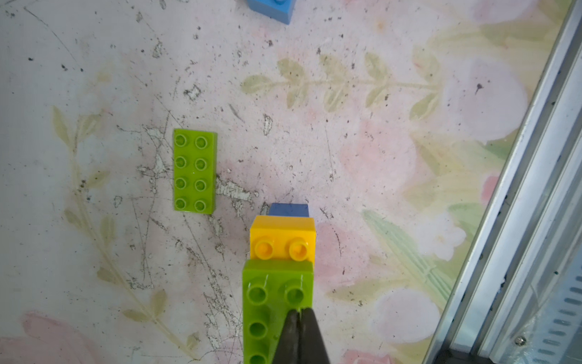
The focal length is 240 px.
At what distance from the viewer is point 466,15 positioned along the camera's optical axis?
0.588ft

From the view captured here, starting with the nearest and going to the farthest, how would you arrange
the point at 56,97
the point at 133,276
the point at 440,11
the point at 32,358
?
the point at 440,11 → the point at 56,97 → the point at 133,276 → the point at 32,358

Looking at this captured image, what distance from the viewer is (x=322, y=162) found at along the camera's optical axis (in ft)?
0.667

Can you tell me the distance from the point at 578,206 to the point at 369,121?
197mm

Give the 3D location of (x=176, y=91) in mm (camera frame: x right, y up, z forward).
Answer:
(-91, 68, 197)

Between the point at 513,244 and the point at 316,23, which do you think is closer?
the point at 316,23

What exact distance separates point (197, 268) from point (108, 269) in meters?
0.083

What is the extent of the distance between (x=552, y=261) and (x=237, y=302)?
294 millimetres

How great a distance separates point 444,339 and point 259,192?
0.230 metres

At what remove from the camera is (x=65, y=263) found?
22.9 cm

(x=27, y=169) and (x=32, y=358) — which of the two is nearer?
(x=27, y=169)

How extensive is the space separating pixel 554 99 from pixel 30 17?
1.354ft

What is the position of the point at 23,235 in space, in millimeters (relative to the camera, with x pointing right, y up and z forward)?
(-242, -46, 225)

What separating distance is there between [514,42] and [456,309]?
0.222 m

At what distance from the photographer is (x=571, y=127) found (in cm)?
18.9

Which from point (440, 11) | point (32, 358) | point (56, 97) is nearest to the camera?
point (440, 11)

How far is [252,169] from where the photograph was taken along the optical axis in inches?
8.13

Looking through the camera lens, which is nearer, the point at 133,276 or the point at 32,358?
the point at 133,276

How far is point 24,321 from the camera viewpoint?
0.794 feet

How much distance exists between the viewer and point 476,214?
20.6 centimetres

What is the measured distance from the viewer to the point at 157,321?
0.778 feet

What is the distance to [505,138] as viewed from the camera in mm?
194

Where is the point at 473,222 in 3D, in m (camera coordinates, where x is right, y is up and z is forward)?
(0.164, -0.034, 0.208)
